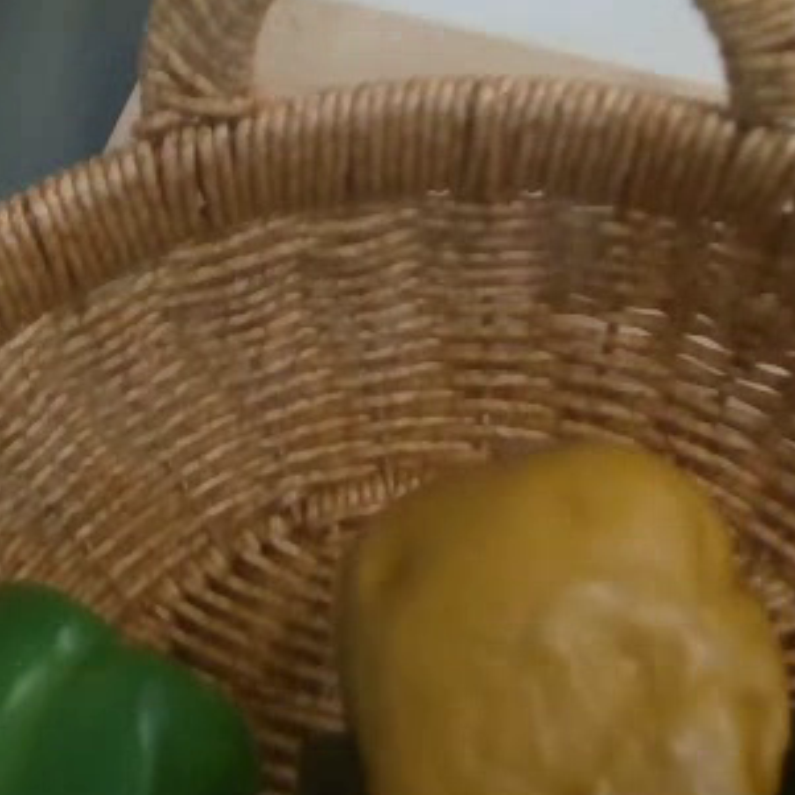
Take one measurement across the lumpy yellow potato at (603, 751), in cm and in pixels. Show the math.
Physical size ≈ 4.4 cm
Edge pixels: (364, 770), (788, 737)
Size in pixels = √((788 - 364)² + (770 - 737)²) = 425 px
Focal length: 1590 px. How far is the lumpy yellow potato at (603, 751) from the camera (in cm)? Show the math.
Distance from the camera = focal length × physical size / size in pixels = 1590 × 4.4 / 425 = 16.5 cm
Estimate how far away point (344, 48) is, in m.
0.350
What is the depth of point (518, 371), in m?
0.293
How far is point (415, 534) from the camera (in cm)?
18.0
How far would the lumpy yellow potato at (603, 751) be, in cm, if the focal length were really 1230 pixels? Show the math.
Distance from the camera = focal length × physical size / size in pixels = 1230 × 4.4 / 425 = 12.7 cm
